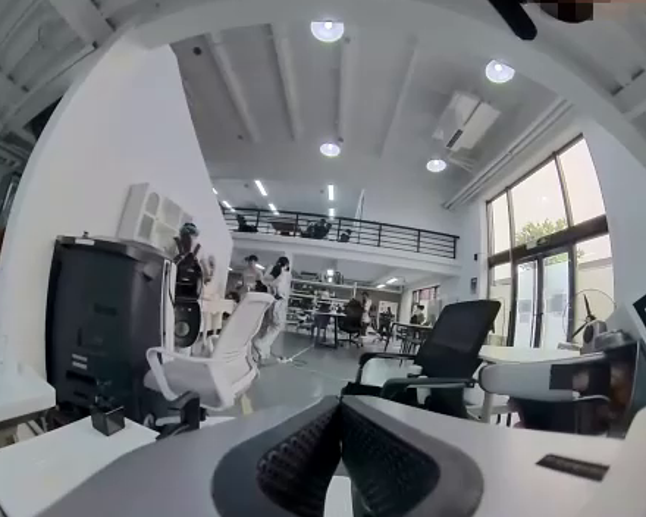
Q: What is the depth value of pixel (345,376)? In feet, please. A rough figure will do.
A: 8
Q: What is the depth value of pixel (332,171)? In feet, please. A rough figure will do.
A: 22
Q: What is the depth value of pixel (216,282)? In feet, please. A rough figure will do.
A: 13
